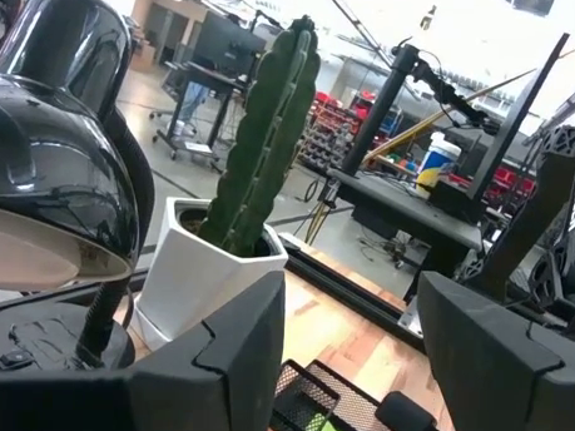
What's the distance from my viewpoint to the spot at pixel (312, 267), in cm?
77.9 cm
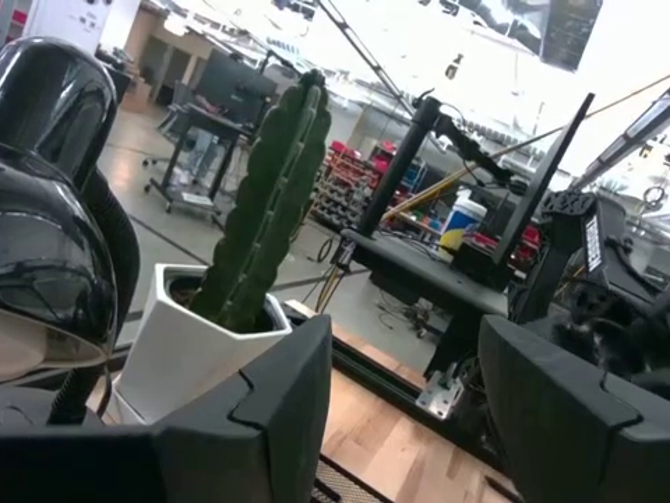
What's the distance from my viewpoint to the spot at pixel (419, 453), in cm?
59.1 cm
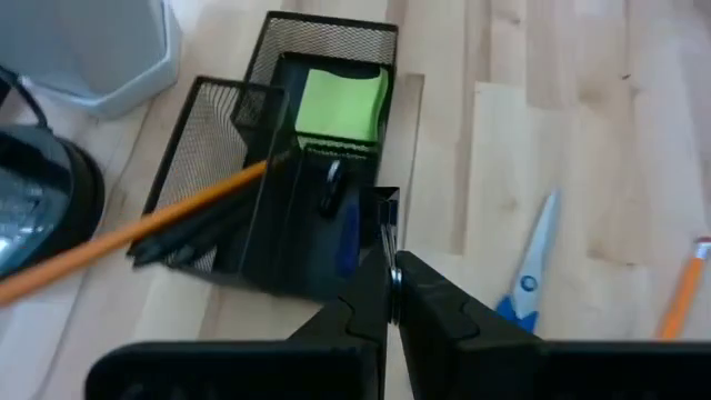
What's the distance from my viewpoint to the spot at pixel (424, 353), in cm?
7.2 cm
